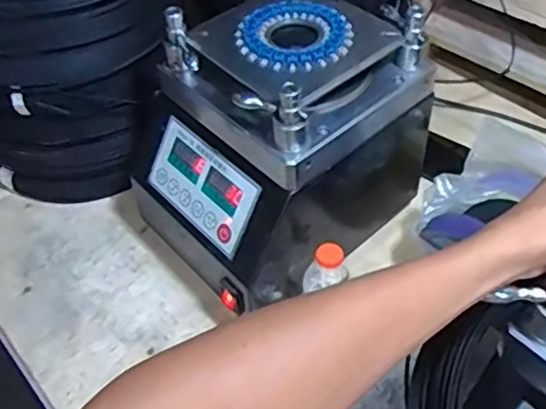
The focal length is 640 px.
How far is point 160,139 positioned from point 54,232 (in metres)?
0.235

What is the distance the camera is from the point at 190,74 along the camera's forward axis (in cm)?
67.7

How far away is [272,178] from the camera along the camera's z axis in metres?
0.607

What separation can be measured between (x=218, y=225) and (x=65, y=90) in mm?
253

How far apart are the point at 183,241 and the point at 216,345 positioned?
19.31 inches

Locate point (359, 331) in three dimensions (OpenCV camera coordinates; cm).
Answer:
(4.6, 6.6, 34.8)

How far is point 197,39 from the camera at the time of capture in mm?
654

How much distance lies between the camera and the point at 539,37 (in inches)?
42.60

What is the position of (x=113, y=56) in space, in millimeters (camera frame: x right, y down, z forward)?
(-189, -176, 738)

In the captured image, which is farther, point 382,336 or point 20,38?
point 20,38

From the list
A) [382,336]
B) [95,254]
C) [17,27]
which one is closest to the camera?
[382,336]

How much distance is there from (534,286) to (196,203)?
1.228 ft

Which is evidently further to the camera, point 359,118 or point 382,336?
point 359,118

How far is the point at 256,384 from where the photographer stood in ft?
1.050

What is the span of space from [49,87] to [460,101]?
60.0cm

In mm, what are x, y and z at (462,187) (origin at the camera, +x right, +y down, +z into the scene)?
(223, -22, 748)

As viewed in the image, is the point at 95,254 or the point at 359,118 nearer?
the point at 359,118

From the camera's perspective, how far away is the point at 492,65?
108.5 centimetres

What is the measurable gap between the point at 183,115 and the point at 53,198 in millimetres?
250

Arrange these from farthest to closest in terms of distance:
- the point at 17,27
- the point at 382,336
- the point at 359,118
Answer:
the point at 17,27
the point at 359,118
the point at 382,336

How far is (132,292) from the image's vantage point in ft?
2.565

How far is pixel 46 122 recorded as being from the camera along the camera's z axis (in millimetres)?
785

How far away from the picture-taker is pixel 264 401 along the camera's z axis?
1.047 feet
